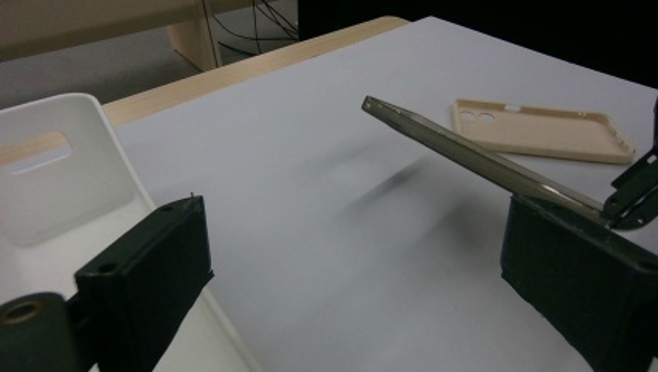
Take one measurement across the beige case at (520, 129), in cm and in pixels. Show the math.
True span ≈ 17.4 cm
Edge pixels: (453, 123), (628, 140)
Apparent span = √((628 − 453)² + (140 − 123)²) = 176 px
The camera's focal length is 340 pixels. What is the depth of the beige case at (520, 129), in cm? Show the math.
Distance = focal length × true span ÷ apparent span = 340 × 17.4 ÷ 176 = 33.6 cm
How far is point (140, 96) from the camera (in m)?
0.450
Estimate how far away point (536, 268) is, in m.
0.082
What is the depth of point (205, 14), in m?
1.538
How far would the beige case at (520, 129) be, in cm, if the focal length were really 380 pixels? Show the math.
Distance = focal length × true span ÷ apparent span = 380 × 17.4 ÷ 176 = 37.6 cm
